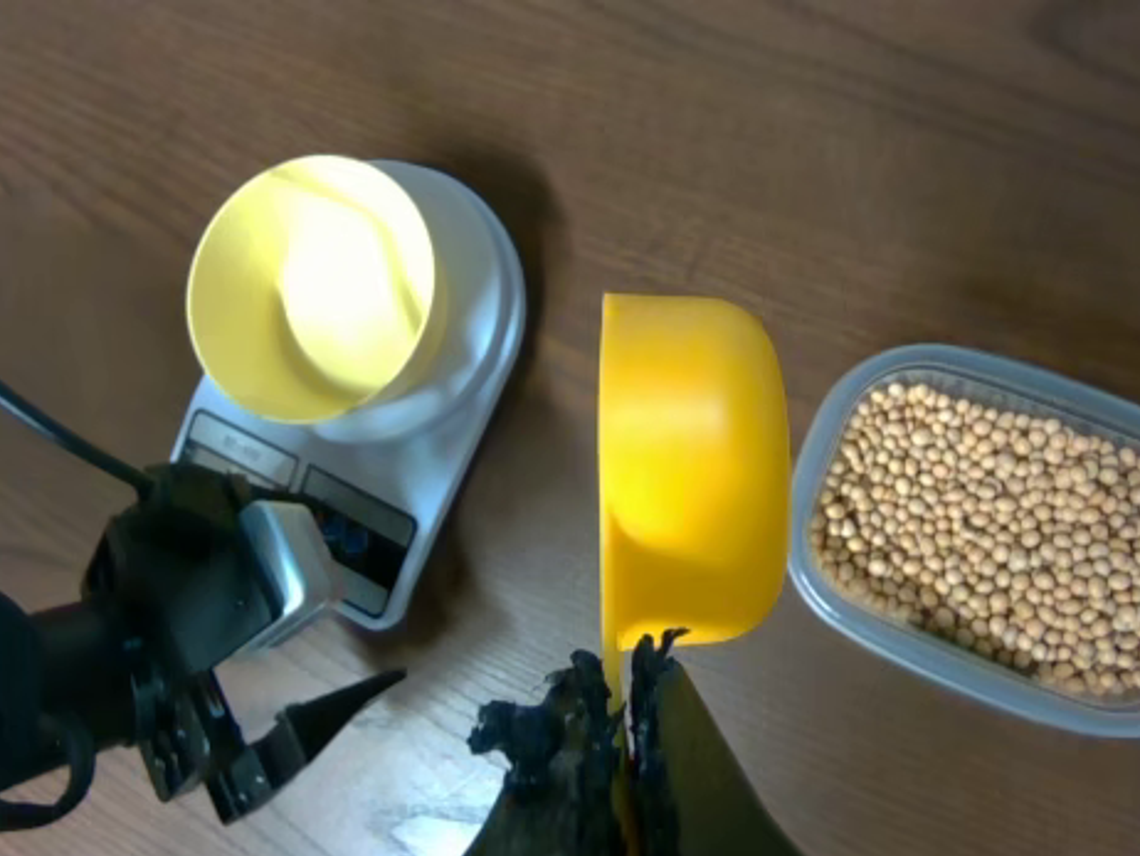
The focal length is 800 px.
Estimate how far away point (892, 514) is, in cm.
32.2
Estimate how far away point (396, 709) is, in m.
0.404
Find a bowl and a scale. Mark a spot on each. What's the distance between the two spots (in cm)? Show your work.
Bowl: pixel (980, 378), depth ≈ 30.7 cm
Scale: pixel (376, 460), depth ≈ 39.6 cm
Gap across the image ≈ 25.9 cm
Depth gap = 39.6 - 30.7 = 8.9 cm
Distance = √(gap across the image² + depth gap²) = √(25.9² + 8.9²) = 27.4 cm
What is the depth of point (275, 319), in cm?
38.9
